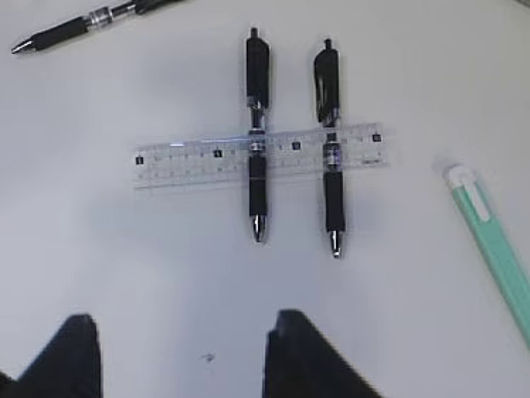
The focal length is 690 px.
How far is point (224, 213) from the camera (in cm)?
44.2
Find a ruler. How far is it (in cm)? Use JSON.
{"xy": [204, 160], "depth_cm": 44.7}
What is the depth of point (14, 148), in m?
0.469
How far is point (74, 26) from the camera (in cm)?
48.2
